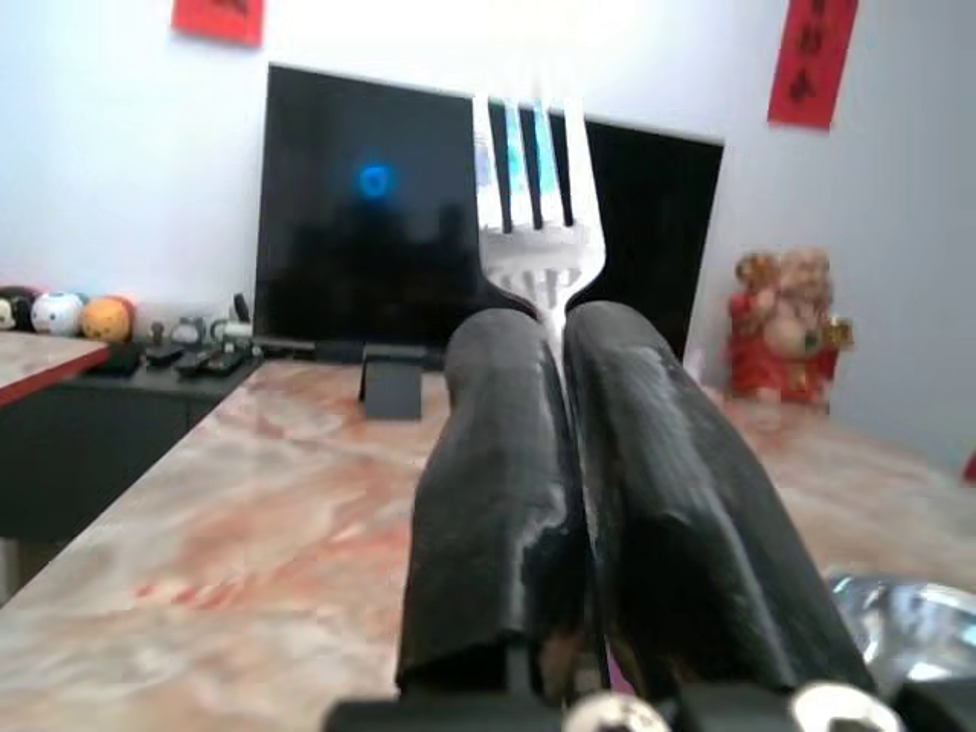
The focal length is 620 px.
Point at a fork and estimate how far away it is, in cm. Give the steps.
Pixel: (543, 266)
Endpoints: (478, 236), (602, 230)
Span in pixels = sqrt((602 - 478)**2 + (236 - 230)**2) = 124 px
Actual span ~ 2.4 cm
Depth = focal length * actual span / span in pixels = 620 * 2.4 / 124 = 12.0 cm
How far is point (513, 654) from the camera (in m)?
0.06
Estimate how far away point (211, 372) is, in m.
1.24
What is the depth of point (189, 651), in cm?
31.1
